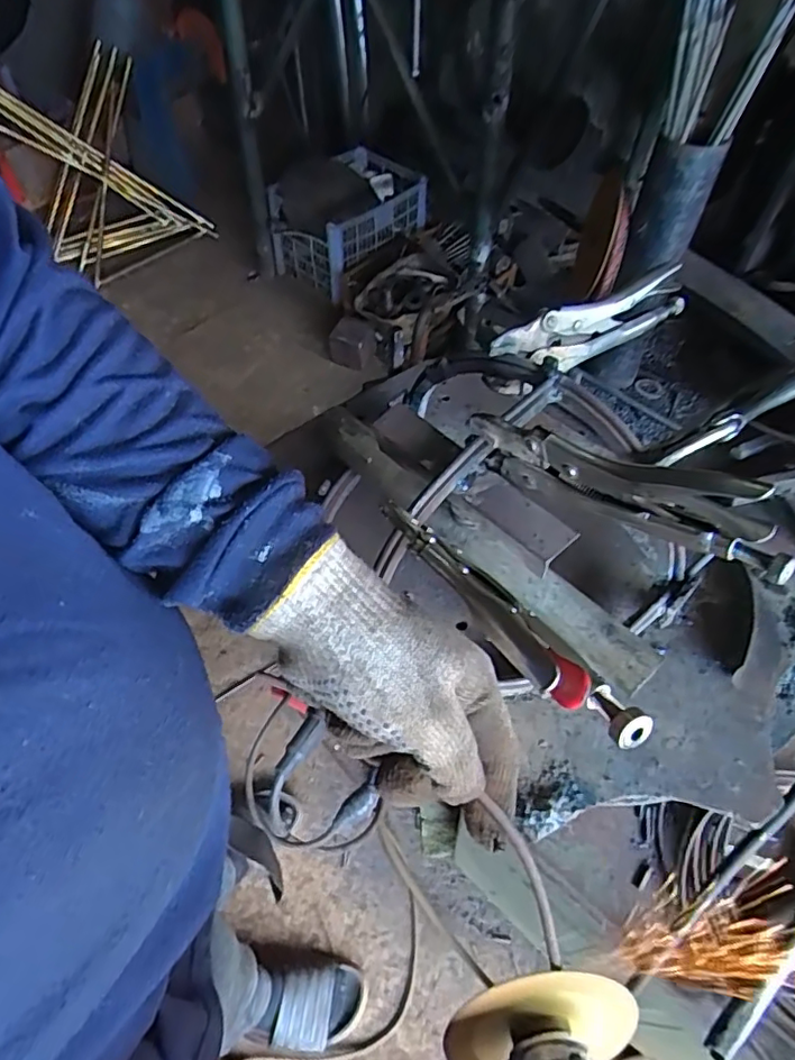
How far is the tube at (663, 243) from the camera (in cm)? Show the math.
Edges: (695, 144), (604, 384)
Physical size ≈ 21.4 cm
Size in pixels = sqrt((695 - 604)^2 + (384 - 144)^2) = 257 px
Focal length ≈ 630 px
Depth = focal length * physical size / size in pixels = 630 * 21.4 / 257 = 52.5 cm
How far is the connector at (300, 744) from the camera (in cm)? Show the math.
Edges: (322, 714), (282, 775)
Physical size ≈ 9.8 cm
Size in pixels = sqrt((322 - 282)^2 + (775 - 714)^2) = 73 px
Depth = focal length * physical size / size in pixels = 630 * 9.8 / 73 = 84.6 cm
